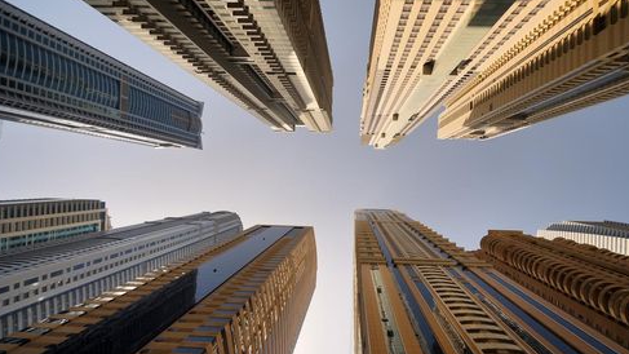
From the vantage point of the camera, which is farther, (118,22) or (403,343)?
(118,22)

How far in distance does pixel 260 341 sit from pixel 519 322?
46.6 m

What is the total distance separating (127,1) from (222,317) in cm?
5811

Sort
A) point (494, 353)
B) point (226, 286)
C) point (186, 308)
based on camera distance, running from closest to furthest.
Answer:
point (494, 353), point (186, 308), point (226, 286)

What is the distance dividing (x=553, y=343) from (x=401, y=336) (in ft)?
81.6

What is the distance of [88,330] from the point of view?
53.6 metres

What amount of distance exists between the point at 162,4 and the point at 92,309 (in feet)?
176

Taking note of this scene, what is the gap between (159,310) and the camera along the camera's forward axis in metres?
62.9

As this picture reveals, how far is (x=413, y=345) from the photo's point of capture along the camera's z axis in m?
56.5

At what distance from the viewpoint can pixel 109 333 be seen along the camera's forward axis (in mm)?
54180

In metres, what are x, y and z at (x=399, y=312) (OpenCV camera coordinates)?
(14.96, 23.50, 70.96)

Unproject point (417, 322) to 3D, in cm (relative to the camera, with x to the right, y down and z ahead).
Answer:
(1749, 2444, 6831)

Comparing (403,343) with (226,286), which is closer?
(403,343)

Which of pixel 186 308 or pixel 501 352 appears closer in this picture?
pixel 501 352

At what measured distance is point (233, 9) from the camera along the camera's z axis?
267 feet

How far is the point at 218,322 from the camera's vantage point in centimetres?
5874

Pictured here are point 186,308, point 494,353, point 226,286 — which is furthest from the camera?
point 226,286

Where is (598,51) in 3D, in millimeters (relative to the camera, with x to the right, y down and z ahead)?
(54271, -24015, 75043)

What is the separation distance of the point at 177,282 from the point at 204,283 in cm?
497

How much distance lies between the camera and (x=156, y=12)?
7867 centimetres

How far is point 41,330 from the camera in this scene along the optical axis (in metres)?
53.1

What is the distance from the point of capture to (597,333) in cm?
6753

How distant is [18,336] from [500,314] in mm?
72728
